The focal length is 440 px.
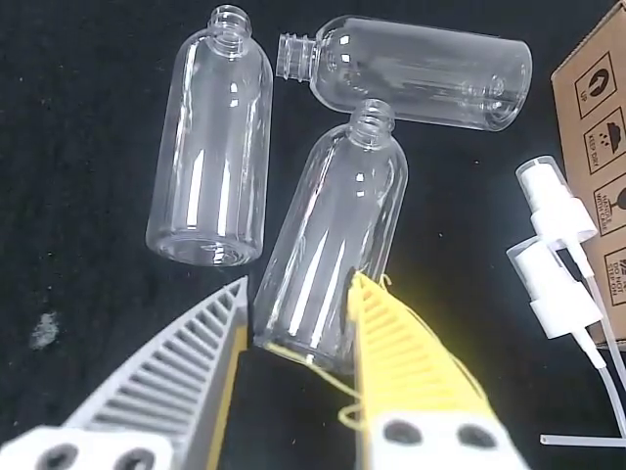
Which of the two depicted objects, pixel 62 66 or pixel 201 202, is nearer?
pixel 201 202

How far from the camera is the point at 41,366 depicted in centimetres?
16.0

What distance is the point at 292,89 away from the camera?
223mm

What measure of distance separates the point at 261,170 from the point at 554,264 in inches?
5.24

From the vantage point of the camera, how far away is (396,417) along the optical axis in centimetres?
8.0

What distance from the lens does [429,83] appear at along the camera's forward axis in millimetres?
197

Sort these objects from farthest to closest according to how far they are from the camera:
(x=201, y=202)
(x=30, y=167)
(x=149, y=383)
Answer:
(x=30, y=167), (x=201, y=202), (x=149, y=383)

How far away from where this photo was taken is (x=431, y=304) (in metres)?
0.192

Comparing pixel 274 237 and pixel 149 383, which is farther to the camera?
pixel 274 237

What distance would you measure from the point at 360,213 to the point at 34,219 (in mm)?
130

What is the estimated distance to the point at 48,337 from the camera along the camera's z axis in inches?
6.46

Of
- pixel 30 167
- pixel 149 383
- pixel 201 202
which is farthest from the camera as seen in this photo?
pixel 30 167

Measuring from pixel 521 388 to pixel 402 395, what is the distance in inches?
4.82

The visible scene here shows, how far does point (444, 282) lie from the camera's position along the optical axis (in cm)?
19.6

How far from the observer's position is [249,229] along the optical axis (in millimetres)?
157

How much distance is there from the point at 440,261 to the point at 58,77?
0.195m

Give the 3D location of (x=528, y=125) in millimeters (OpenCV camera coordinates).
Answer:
(121, -54, 237)

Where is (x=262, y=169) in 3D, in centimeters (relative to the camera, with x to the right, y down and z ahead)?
(-1.5, -2.3, 17.1)

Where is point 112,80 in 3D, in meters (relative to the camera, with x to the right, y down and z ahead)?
(-0.088, -0.069, 0.210)

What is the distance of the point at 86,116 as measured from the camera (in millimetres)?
200

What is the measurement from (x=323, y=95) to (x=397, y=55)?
1.45 inches

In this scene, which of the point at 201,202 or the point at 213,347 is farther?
the point at 201,202
